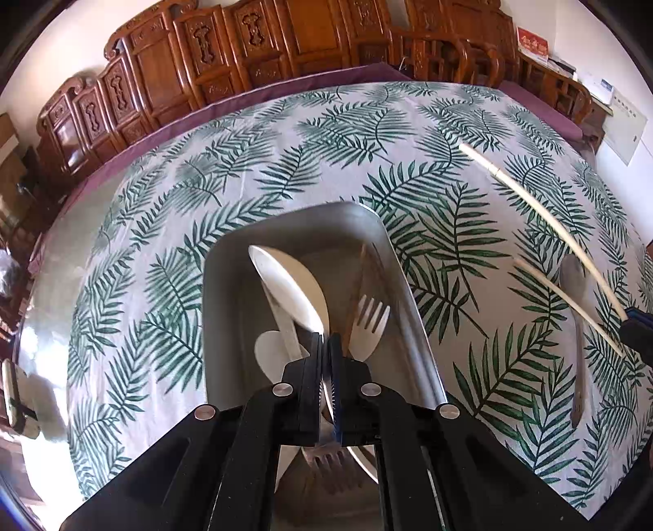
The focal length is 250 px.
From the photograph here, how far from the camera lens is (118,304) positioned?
222 mm

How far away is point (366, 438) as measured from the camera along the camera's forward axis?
66mm

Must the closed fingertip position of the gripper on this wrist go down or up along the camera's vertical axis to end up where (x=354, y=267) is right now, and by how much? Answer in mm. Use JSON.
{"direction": "up", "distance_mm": 43}

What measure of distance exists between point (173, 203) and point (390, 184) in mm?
285

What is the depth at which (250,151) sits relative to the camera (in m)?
0.320

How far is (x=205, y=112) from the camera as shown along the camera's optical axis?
0.767 metres

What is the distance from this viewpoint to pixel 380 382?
0.516ft

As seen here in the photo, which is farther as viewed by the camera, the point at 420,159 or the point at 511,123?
the point at 511,123

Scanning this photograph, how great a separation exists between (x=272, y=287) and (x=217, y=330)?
1.82 inches

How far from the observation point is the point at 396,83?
412 mm

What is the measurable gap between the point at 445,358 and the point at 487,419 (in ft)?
0.197

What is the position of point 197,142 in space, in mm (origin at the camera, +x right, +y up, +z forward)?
(-242, 255, 378)

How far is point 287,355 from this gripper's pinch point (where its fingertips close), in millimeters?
39

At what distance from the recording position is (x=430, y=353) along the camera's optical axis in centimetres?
11.4

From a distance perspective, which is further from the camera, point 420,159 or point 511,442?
point 420,159

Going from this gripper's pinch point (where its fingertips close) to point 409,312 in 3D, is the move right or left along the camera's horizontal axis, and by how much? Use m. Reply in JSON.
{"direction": "right", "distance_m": 0.050}

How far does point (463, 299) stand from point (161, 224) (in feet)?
1.146

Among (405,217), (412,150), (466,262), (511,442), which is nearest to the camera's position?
(511,442)

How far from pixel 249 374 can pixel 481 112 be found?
0.548 m

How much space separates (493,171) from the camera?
0.246 meters

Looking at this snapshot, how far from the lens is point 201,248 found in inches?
9.42

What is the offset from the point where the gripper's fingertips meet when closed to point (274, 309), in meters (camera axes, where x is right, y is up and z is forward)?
(-0.033, 0.014, 0.030)

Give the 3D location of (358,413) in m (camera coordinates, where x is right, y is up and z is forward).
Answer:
(0.010, -0.044, 0.073)

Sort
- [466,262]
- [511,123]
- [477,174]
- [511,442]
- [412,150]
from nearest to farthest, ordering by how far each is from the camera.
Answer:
[511,442]
[466,262]
[477,174]
[412,150]
[511,123]

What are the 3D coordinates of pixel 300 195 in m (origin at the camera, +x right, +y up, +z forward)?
(-0.027, 0.087, 0.255)

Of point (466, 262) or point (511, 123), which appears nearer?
point (466, 262)

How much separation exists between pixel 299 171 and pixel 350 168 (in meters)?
0.059
